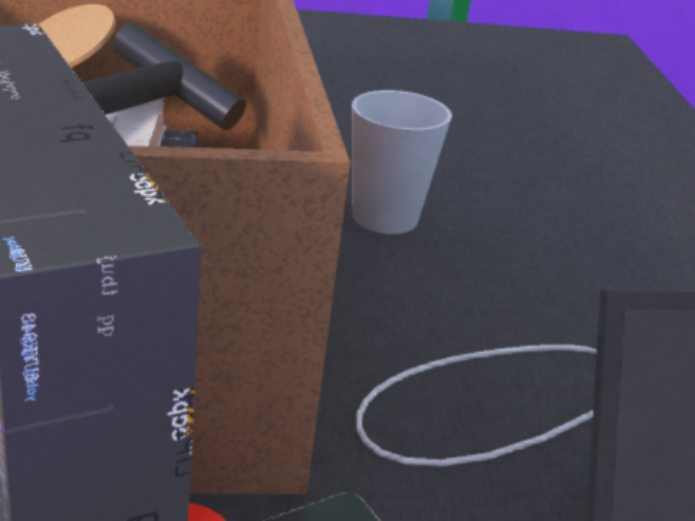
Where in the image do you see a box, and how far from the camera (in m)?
[53, 327], 0.271 m

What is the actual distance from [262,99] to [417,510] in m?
0.358

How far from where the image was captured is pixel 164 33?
83.1cm

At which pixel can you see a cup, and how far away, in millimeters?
(394,157), 837 millimeters

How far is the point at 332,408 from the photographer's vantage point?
26.36 inches

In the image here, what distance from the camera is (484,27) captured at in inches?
56.50

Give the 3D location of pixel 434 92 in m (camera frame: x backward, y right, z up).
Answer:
(-1.195, 0.103, 0.200)

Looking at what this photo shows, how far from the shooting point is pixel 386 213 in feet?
2.859

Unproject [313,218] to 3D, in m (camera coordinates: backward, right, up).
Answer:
(-0.500, -0.017, 0.021)

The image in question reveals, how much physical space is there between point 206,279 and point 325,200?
75 millimetres

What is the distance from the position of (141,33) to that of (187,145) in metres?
0.090

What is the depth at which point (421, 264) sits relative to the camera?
33.29 inches

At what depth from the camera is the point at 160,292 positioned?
0.927 ft

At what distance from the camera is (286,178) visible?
48.5 centimetres

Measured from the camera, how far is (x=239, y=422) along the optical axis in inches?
22.13
